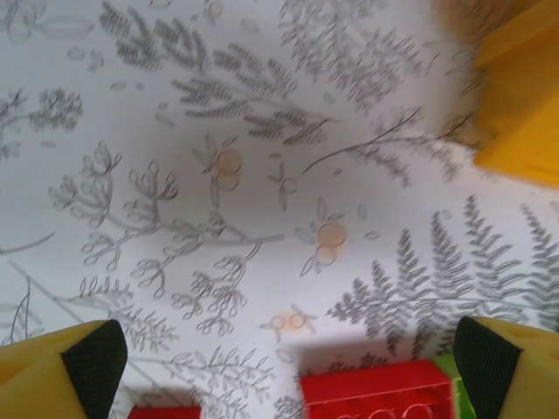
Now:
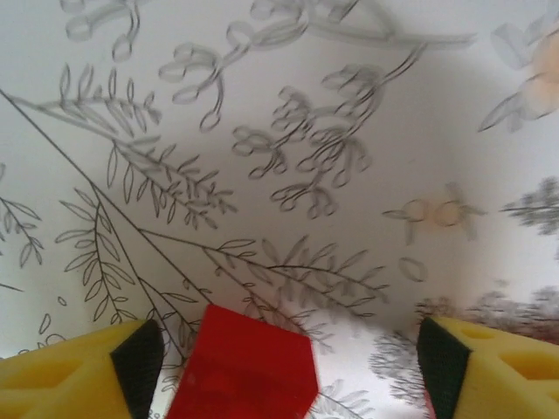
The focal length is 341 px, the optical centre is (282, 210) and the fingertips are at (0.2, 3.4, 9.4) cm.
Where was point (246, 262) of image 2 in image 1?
[187, 367]
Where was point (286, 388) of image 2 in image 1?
out of view
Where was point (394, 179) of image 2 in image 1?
[261, 307]
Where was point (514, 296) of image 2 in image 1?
[350, 362]
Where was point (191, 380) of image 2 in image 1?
out of view
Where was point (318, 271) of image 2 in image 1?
[230, 365]
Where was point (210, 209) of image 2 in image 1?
[164, 339]
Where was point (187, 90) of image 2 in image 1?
[145, 280]
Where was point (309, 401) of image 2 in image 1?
out of view
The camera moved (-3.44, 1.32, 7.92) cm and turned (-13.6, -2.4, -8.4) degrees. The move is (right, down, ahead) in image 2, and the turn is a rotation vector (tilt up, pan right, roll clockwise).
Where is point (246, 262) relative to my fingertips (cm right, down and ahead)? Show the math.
Same point in image 1: (187, 367)
Lens distortion: small
Corrected for the turn = (187, 367) rotated by (13.6, 2.4, 8.4) degrees = (194, 263)
Shift in x = 194 - 246 = -52 px
Pixels from centre = 194 - 282 = -88 px
Depth = (focal length × move right - pixels from centre × move ahead) / shift = (341 × (-3.44) - (-88) × 7.92) / (-52) = (-1173.04 - (-696.96)) / (-52) = -476.08 / (-52) = 9.2 cm
Right of the camera = (x - centre x) × depth / focal length = (246 - 282) × 9.2 / 341 = -1.0 cm
Down from the camera = (y - centre y) × depth / focal length = (262 - 210) × 9.2 / 341 = 1.4 cm
Offset = (right, down, depth) - fingertips = (-1.0, 1.4, 9.2) - (0.2, 3.4, 9.4) = (-1.2, -2.0, -0.2) cm
Between the fingers? no
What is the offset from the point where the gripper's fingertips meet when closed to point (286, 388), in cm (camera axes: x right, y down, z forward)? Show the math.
Same point in image 1: out of view, so can't triangulate
Depth ≈ 8.1 cm
Right of the camera = (x - centre x) × depth / focal length = (286 - 282) × 8.1 / 341 = 0.1 cm
Down from the camera = (y - centre y) × depth / focal length = (388 - 210) × 8.1 / 341 = 4.2 cm
Offset = (right, down, depth) - fingertips = (0.1, 4.2, 8.1) - (0.2, 3.4, 9.4) = (-0.1, 0.8, -1.3) cm
Between the fingers? yes
